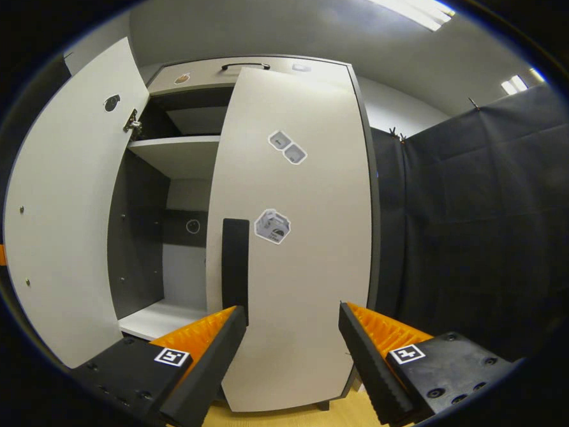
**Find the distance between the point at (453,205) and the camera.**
approx. 76.1 centimeters

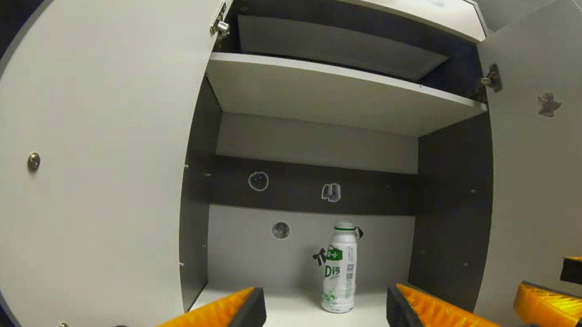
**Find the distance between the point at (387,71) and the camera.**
approx. 60.5 centimeters

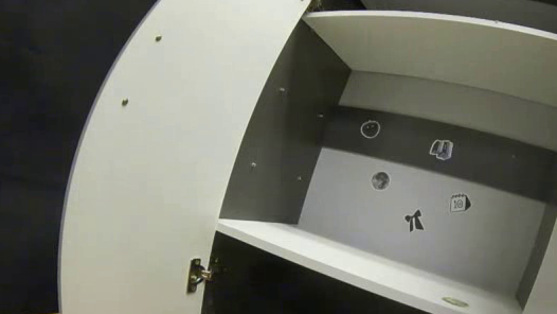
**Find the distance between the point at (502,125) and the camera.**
approx. 57.0 centimeters

